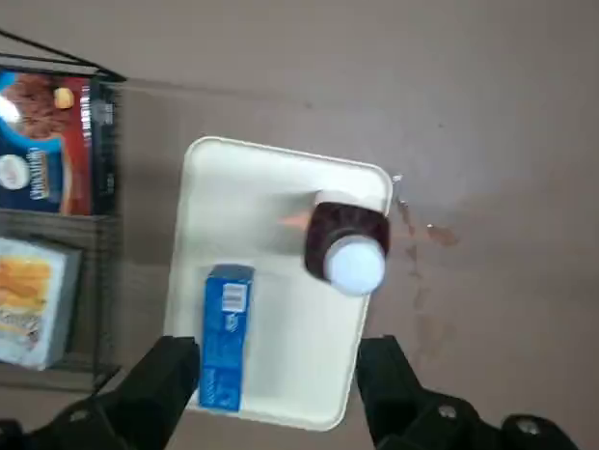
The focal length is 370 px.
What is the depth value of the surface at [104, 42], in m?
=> 0.463 m or so.
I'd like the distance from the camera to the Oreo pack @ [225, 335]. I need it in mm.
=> 453 mm, roughly.
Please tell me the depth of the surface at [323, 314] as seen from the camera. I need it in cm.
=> About 51.0 cm.
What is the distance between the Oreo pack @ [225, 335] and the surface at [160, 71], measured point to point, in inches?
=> About 13.3 in apart.
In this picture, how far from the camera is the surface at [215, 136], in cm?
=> Around 47.7 cm.
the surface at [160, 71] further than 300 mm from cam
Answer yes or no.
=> yes
